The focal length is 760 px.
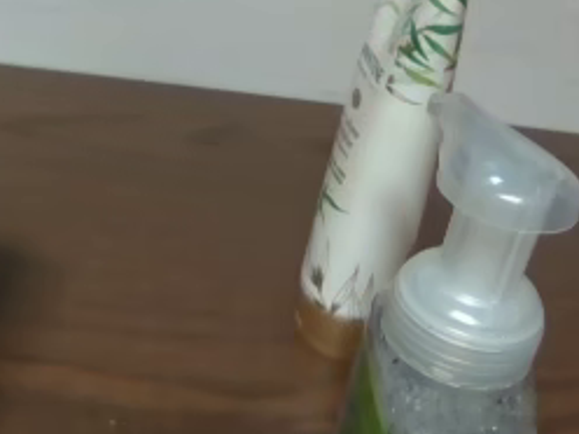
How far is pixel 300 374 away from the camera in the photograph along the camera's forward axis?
0.352 metres

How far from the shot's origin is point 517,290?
7.85 inches

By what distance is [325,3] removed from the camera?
569 millimetres

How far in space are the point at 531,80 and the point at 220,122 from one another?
251 mm

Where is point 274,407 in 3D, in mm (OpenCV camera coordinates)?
(-8, 82, 333)

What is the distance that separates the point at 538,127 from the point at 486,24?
0.104m

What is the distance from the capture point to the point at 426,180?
0.317m

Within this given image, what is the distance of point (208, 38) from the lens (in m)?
0.579

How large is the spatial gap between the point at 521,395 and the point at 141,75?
458 millimetres

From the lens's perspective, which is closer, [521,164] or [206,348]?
[521,164]

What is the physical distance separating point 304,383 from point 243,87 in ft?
1.035

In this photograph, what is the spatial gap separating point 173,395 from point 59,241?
0.126 meters

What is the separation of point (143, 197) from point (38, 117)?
121 millimetres

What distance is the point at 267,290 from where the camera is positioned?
1.314 feet

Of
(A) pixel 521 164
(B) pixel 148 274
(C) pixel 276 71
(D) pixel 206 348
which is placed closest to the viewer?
(A) pixel 521 164

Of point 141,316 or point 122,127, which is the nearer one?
point 141,316

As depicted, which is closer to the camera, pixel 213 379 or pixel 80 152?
pixel 213 379

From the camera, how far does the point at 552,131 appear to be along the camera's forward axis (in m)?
0.637

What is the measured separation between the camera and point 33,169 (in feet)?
1.522

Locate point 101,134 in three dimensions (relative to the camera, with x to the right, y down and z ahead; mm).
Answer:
(-130, -57, 512)

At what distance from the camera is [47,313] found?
1.170 feet

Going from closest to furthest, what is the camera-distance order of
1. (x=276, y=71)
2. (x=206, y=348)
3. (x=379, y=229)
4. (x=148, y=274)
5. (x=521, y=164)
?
(x=521, y=164) < (x=379, y=229) < (x=206, y=348) < (x=148, y=274) < (x=276, y=71)

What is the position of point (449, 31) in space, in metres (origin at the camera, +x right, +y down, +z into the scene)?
(0.058, -0.069, 0.284)
